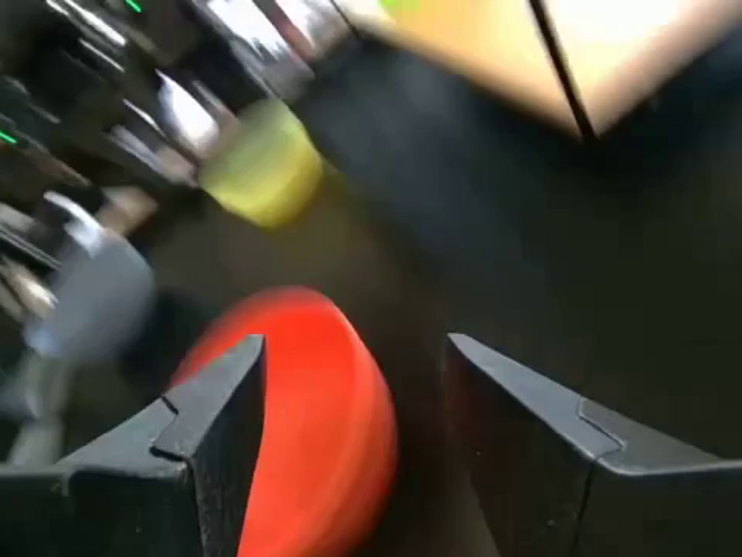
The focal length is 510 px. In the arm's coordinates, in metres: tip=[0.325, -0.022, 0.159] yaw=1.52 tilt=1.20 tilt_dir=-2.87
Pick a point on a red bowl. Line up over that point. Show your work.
Red bowl: pixel (319, 435)
Where the gripper would land: (600, 531)
Offset right in the image: about -0.139 m
Offset up in the image: about 0.076 m
Image right, in the arm's axes = (cos(yaw), sin(yaw)) = (cos(1.52), sin(1.52)) = (0.051, 0.999)
Image up, in the arm's axes = (-sin(yaw), cos(yaw)) = (-0.999, 0.051)
Move = offset right * image right + offset up * image up = -0.139 * (0.051, 0.999) + 0.076 * (-0.999, 0.051) = (-0.083, -0.135) m
Goal = tip + move = (0.325, -0.022) + (-0.083, -0.135) = (0.242, -0.157) m
Length of the move = sqrt((-0.083)^2 + (-0.135)^2) = 0.158 m
Lined up already (within 0.02 m)? 0.158 >= 0.02, so no
